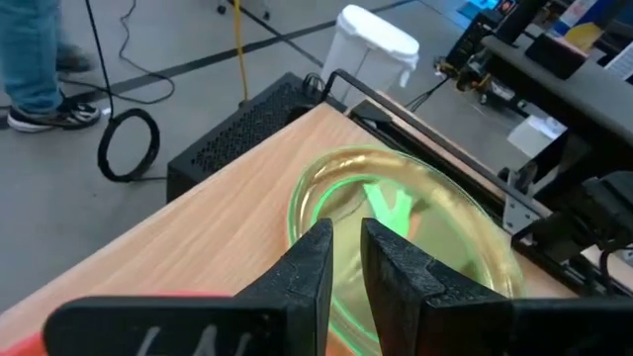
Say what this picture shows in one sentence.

A robot gripper's view of a round, shiny plate on a wooden table in a cluttered workspace.

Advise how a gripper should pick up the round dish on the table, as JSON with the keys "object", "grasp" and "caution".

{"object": "round dish", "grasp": "pinch the rim with one finger on each side of the edge", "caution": "keep it level so that the item on it doesn't slide off"}

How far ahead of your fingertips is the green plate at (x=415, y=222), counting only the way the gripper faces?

About 9.5 centimeters.

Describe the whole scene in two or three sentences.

A black two-fingered gripper hovers over a light wooden tabletop holding a shiny yellow-green plate with a bright green item on it. Beyond the table is a grey floor with cables, a white bin and a black box-shaped object. Someone in jeans and dark sneakers stands at the upper left, and a dark desk with equipment is at the upper right.

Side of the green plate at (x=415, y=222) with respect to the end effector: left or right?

Right.

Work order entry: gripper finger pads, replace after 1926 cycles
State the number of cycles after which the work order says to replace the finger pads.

1926 cycles

